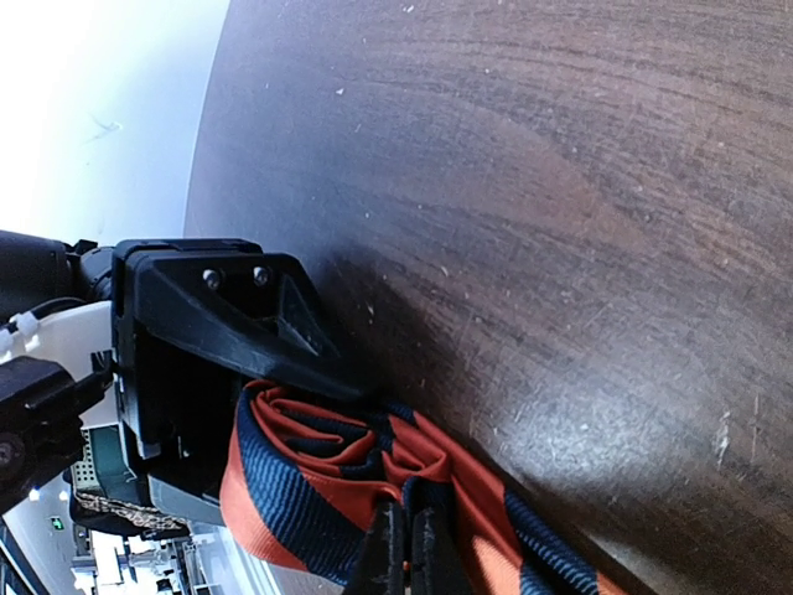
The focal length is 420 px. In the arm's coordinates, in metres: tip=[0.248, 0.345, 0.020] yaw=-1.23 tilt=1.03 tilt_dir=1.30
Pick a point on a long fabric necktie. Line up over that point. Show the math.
Long fabric necktie: at (312, 467)
Where the gripper would land: (409, 520)
Error right in the image ≈ -0.008 m
Error up in the image ≈ 0.016 m
Image right, in the arm's axes = (cos(yaw), sin(yaw)) = (cos(-1.23), sin(-1.23)) = (0.334, -0.942)
Image up, in the arm's axes = (-sin(yaw), cos(yaw)) = (0.942, 0.334)
Move = error right × image right + error up × image up = -0.008 × (0.334, -0.942) + 0.016 × (0.942, 0.334) = (0.012, 0.013) m
Goal = tip + move = (0.248, 0.345) + (0.012, 0.013) = (0.260, 0.358) m
Length of the move = √(0.012² + 0.013²) = 0.018 m
Already lined up (within 0.02 m)? 0.018 < 0.02, so yes
